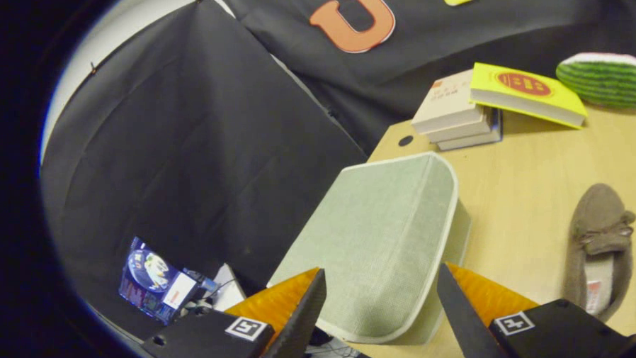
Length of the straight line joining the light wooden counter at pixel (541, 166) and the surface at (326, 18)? 908 millimetres
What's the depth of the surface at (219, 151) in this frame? 980 millimetres
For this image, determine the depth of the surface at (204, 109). 932 millimetres
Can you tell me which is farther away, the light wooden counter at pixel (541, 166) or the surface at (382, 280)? the light wooden counter at pixel (541, 166)
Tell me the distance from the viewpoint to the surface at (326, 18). 706 millimetres
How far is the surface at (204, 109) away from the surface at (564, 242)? 1234 millimetres
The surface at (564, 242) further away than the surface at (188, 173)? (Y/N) N
